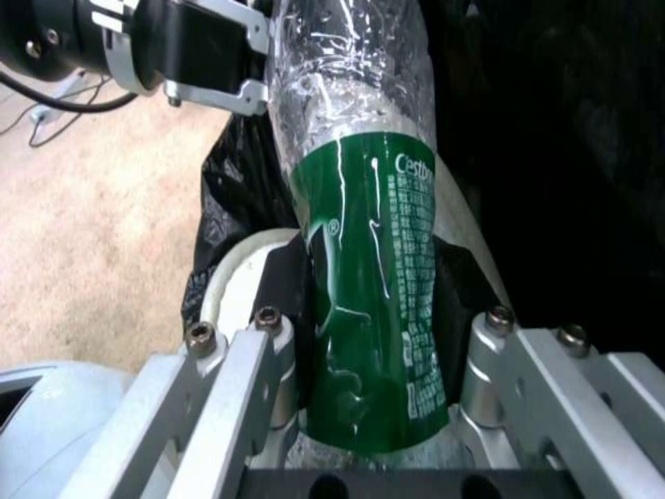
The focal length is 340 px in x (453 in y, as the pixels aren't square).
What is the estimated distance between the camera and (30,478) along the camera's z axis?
0.932 ft

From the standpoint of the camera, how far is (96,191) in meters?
1.003

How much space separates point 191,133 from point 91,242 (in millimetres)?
364

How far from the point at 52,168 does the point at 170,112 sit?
436 millimetres

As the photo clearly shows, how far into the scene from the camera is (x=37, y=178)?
3.794 ft

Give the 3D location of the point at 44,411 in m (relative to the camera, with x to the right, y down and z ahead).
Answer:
(-0.274, 0.114, 0.319)

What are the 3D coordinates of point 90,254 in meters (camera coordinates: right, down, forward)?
(-0.613, 0.005, 0.846)

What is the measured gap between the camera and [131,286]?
29.26 inches

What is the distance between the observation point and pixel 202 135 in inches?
40.21

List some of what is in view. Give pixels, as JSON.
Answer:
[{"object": "clear plastic bottle", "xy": [360, 208]}]

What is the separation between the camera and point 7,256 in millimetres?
936

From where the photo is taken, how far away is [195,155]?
3.174 ft

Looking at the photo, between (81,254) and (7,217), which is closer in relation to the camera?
(81,254)

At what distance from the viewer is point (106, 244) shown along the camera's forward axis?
850 mm

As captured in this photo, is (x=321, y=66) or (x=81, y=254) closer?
(x=321, y=66)

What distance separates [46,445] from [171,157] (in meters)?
0.809

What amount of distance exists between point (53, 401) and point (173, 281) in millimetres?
409

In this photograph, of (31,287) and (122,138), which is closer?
(31,287)
